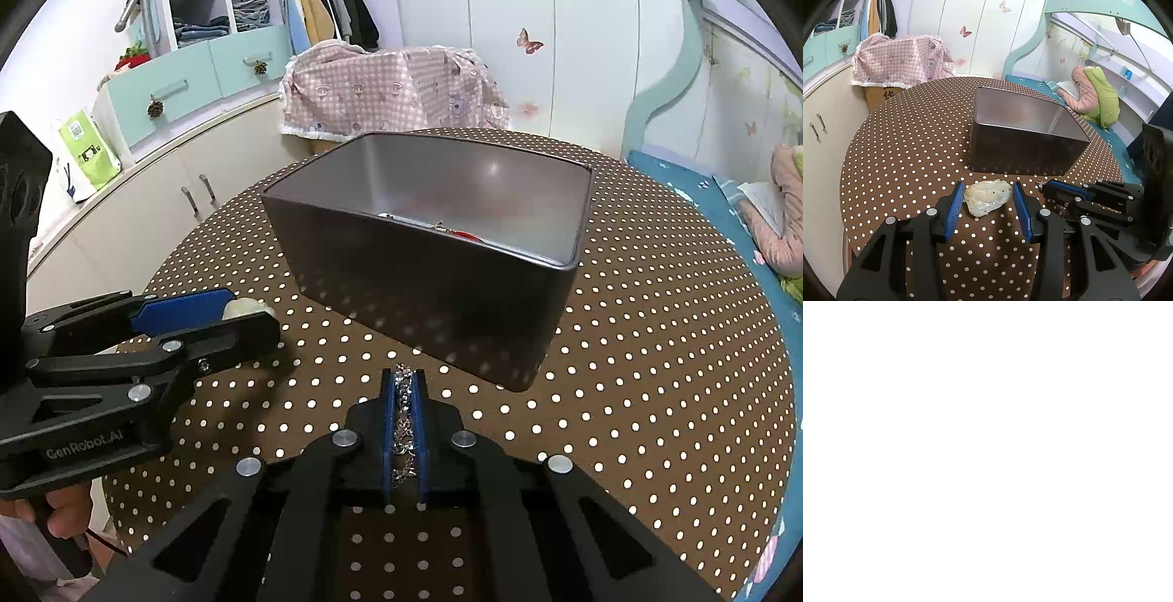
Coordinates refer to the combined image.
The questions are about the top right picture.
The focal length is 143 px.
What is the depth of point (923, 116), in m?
0.23
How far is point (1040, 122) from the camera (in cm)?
22.9
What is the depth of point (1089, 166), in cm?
21.6
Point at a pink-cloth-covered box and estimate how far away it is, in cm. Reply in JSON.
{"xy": [902, 62], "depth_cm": 62.2}
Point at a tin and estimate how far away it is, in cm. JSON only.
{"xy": [1018, 151], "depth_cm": 14.6}
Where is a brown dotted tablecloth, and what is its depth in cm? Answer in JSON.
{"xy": [907, 162], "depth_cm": 15.6}
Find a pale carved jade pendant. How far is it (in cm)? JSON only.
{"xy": [988, 200], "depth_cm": 11.5}
